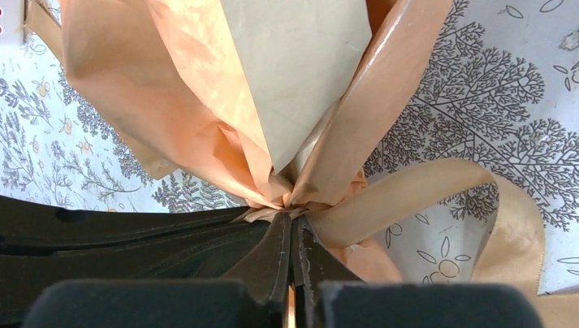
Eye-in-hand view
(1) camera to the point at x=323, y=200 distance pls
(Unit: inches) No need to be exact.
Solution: The point at x=323, y=200 sits about 6 in away.
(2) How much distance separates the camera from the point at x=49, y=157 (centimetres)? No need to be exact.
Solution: I'd estimate 35 cm.
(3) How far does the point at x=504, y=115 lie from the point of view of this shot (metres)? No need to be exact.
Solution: Its depth is about 0.15 m.
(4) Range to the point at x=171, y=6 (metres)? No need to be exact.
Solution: 0.10 m or so.
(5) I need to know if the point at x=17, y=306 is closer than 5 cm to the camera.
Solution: No.
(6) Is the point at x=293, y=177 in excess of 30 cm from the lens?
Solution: No.
